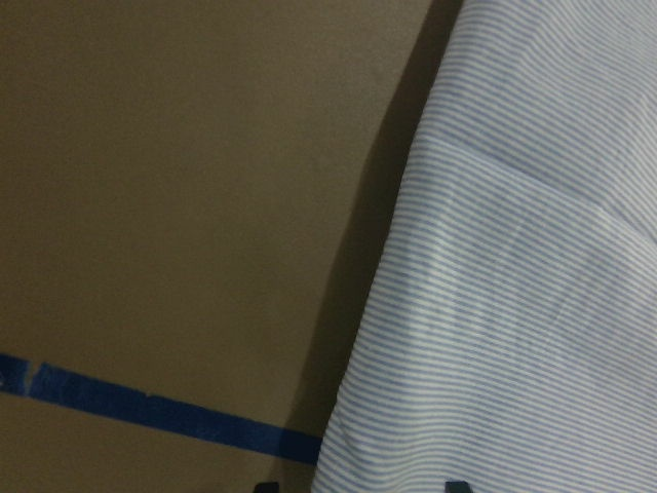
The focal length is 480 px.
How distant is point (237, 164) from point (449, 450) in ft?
0.41

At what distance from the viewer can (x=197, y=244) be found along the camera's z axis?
5.92 inches

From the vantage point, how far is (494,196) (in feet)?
0.54

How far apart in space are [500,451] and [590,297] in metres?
0.07

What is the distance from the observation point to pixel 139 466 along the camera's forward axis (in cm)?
14.7

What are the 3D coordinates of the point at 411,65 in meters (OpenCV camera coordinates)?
(0.030, -0.068, 0.176)

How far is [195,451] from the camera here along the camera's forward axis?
0.15 metres

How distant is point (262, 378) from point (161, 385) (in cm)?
3.3

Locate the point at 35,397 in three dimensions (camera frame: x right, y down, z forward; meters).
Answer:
(-0.083, 0.042, 0.134)

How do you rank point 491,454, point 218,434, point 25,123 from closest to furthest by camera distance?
point 25,123
point 218,434
point 491,454

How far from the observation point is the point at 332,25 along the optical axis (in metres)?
0.16

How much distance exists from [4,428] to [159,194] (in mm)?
78

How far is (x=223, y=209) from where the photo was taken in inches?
6.03

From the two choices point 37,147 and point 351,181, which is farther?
point 351,181

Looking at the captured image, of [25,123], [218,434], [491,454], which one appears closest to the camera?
[25,123]

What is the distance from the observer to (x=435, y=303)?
6.23 inches

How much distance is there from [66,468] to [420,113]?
0.16 m

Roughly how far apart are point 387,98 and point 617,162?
92 mm

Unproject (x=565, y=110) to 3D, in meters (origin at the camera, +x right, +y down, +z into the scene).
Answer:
(0.085, -0.050, 0.172)

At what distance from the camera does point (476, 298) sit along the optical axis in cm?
17.0

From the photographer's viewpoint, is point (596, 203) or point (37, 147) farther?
point (596, 203)

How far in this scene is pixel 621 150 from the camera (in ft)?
0.60

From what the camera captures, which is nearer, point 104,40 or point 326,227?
point 104,40
